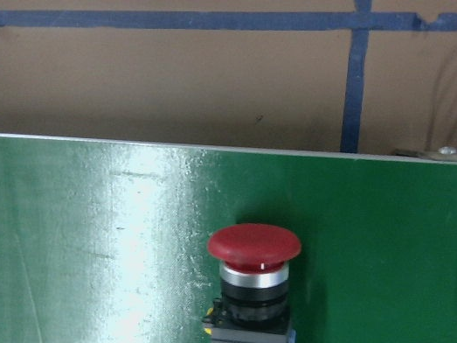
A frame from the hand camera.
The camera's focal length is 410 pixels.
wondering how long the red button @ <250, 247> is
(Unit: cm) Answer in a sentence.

At its longest, the red button @ <250, 247> measures roughly 4.0 centimetres.

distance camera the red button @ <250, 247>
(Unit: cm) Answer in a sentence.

Looking through the camera, the red button @ <250, 247> is about 16.6 centimetres away.

